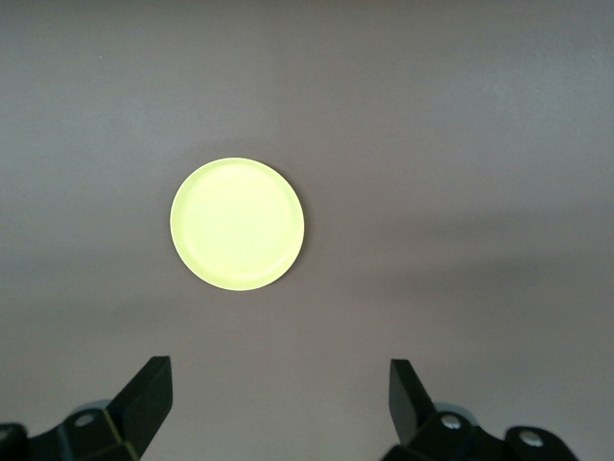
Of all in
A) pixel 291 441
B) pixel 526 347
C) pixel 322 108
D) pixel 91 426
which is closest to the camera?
pixel 91 426

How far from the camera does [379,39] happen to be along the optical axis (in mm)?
490

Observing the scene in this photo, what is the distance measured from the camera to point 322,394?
565mm

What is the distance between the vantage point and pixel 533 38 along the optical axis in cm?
48.2

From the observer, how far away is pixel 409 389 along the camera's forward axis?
0.405 feet

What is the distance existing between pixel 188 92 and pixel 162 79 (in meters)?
0.040

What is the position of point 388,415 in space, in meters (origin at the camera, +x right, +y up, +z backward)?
(0.120, -0.280, -0.564)

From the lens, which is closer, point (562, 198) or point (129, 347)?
point (562, 198)

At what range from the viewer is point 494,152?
0.506m

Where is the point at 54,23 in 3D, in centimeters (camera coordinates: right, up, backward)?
(-34.8, 28.4, -50.2)

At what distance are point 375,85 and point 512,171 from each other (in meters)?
0.223

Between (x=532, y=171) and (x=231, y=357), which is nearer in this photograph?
(x=532, y=171)

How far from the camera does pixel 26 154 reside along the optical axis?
0.530 meters

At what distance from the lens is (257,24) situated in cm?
49.3

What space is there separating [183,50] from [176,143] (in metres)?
0.125

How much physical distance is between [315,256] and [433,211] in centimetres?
17.8

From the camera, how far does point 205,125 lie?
1.688 ft

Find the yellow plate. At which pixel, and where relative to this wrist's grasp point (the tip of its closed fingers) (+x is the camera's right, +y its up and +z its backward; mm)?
(238, 224), offset (-90, 71, -365)
